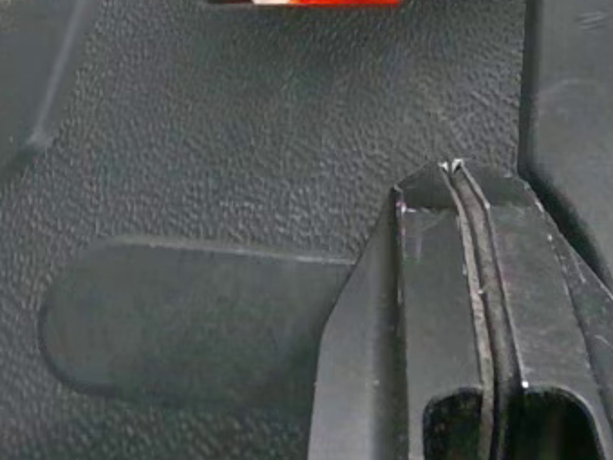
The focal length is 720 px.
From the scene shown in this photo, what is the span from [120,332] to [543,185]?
0.06 metres

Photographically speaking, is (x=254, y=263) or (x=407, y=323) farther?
(x=254, y=263)

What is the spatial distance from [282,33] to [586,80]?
0.168 feet

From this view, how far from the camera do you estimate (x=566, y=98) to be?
106mm

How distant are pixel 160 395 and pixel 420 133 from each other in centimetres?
5.3

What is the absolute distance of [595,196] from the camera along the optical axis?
99mm

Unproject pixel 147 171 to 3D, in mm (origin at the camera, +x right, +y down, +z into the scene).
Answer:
(-25, -10, 117)

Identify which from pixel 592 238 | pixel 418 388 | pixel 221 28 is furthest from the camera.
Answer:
pixel 221 28

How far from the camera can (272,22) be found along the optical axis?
12.3 centimetres

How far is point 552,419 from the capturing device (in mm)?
60

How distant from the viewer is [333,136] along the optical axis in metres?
0.11

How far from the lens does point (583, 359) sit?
6.1cm

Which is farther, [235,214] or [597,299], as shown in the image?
[235,214]

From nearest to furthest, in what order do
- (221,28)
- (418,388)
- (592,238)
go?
(418,388) → (592,238) → (221,28)

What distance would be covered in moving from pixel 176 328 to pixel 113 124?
3.8 cm

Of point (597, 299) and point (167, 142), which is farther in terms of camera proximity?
point (167, 142)

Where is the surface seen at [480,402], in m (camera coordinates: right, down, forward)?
(0.014, 0.014, 0.060)

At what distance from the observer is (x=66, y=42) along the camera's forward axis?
131mm

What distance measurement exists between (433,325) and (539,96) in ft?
0.19

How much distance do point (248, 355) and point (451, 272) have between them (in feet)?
0.14

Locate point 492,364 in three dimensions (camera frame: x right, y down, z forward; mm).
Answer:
(16, 12, 62)

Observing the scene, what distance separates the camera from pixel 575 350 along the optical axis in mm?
61

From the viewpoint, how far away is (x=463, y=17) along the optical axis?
0.12 metres
